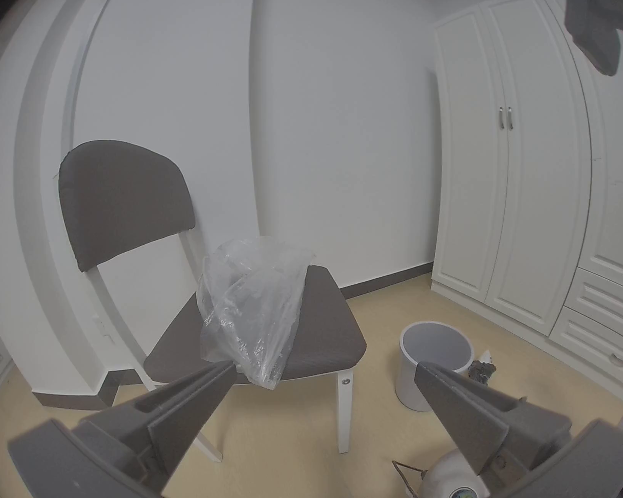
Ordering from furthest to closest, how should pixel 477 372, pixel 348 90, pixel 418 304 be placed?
pixel 418 304, pixel 348 90, pixel 477 372

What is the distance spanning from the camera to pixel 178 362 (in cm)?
24.2

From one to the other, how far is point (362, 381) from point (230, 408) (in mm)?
500

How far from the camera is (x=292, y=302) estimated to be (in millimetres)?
335

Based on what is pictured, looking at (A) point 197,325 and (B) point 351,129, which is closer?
(A) point 197,325

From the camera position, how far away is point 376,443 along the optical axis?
15.57 inches

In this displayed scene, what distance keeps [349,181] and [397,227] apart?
1.507 ft

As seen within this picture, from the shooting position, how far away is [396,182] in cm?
113.2

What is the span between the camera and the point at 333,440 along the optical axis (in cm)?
42.8

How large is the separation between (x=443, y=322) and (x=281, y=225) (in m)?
0.990

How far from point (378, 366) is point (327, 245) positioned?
65.0 centimetres

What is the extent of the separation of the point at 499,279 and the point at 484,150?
664mm

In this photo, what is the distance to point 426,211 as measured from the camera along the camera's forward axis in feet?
4.208

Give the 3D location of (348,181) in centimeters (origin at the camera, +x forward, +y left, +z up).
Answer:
(102.3, -19.3, 36.0)

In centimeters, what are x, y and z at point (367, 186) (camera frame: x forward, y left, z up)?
(107.1, -30.9, 35.2)

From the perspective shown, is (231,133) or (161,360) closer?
(161,360)

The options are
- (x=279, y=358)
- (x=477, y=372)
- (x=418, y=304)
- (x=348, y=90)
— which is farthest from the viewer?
(x=418, y=304)

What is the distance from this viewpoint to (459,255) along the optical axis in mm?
978

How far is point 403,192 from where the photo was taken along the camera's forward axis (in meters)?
1.171

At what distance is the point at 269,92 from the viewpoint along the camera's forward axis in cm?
77.5

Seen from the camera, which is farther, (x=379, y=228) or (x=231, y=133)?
(x=379, y=228)

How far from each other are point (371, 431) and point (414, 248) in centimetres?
119.5

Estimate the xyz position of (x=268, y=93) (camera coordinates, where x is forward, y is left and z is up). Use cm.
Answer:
(77.3, 20.4, 71.3)
